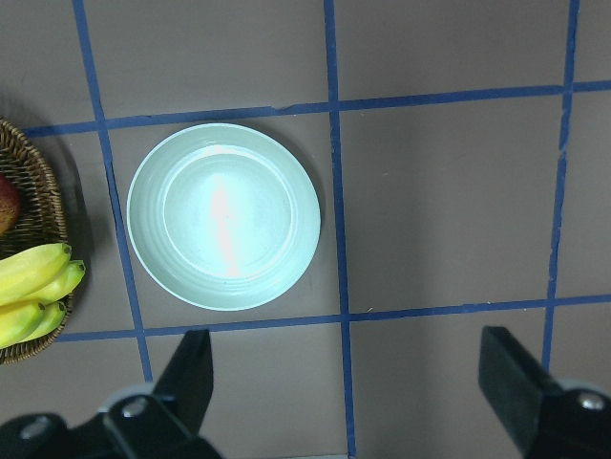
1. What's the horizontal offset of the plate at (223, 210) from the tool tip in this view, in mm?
Around 113 millimeters left.
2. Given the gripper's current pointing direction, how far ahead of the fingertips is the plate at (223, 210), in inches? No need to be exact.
12 inches ahead.
